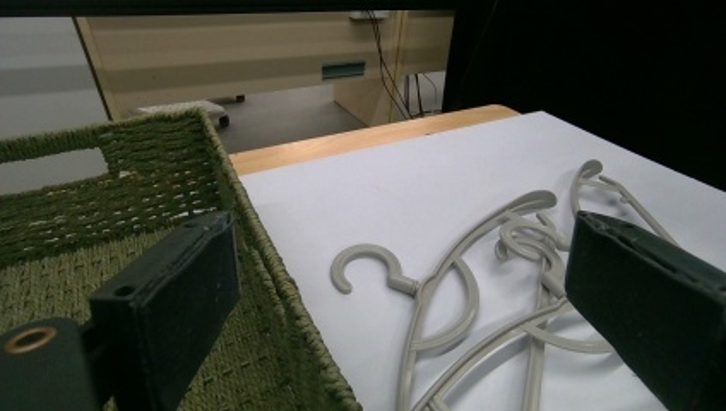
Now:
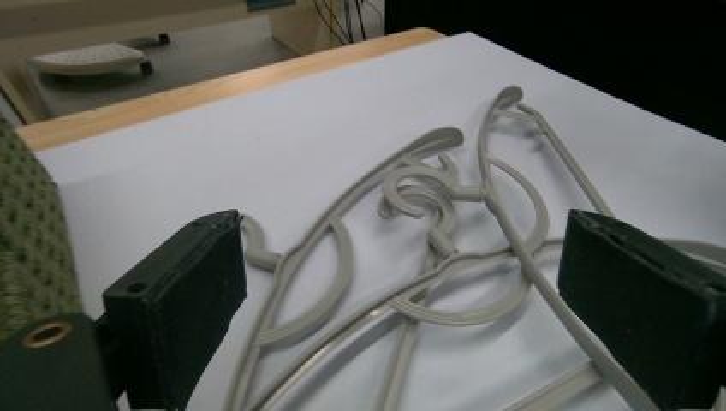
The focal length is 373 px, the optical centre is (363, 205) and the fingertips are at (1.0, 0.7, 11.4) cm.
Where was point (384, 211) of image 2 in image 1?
[501, 253]
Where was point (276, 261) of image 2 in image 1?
[416, 287]
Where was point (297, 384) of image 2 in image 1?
[455, 384]
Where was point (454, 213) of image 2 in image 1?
[560, 261]
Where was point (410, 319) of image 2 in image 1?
[538, 343]
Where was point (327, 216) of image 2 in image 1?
[451, 255]
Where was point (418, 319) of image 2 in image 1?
[545, 342]
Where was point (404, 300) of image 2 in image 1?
[533, 326]
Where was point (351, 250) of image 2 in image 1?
[475, 284]
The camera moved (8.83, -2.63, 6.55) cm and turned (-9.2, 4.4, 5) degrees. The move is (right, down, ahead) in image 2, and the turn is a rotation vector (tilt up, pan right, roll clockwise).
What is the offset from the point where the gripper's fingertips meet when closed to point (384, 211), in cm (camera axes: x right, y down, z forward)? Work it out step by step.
Same point in image 1: (501, 253)
Lens distortion: small
Without the rotation = (501, 253) rotated by (9.2, -4.4, -5) degrees = (470, 182)
Disparity in x = 470 − 384 = 86 px
Pixels from centre = 470 − 363 = 107 px
Depth = (focal length × move right − pixels from centre × move ahead) ÷ disparity = (373 × 8.83 − 107 × 6.55) ÷ 86 = (3293.59 − 700.85) ÷ 86 = 2592.74 ÷ 86 = 30.1 cm
Right of the camera = (x − centre x) × depth ÷ focal length = (384 − 363) × 30.1 ÷ 373 = 1.7 cm
Down from the camera = (y − centre y) × depth ÷ focal length = (211 − 205) × 30.1 ÷ 373 = 0.5 cm
Offset = (right, down, depth) − fingertips = (1.7, 0.5, 30.1) − (1.0, 0.7, 11.4) = (0.7, -0.2, 18.7) cm
Between the fingers? no
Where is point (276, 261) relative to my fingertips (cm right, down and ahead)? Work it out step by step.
Same point in image 1: (416, 287)
Lens distortion: small
Without the rotation = (416, 287) rotated by (9.2, -4.4, -5) degrees = (390, 222)
Disparity in x = 390 − 276 = 114 px
Pixels from centre = 390 − 363 = 27 px
Depth = (focal length × move right − pixels from centre × move ahead) ÷ disparity = (373 × 8.83 − 27 × 6.55) ÷ 114 = (3293.59 − 176.85) ÷ 114 = 3116.74 ÷ 114 = 27.3 cm
Right of the camera = (x − centre x) × depth ÷ focal length = (276 − 363) × 27.3 ÷ 373 = -6.4 cm
Down from the camera = (y − centre y) × depth ÷ focal length = (261 − 205) × 27.3 ÷ 373 = 4.1 cm
Offset = (right, down, depth) − fingertips = (-6.4, 4.1, 27.3) − (1.0, 0.7, 11.4) = (-7.4, 3.4, 15.9) cm
Between the fingers? no
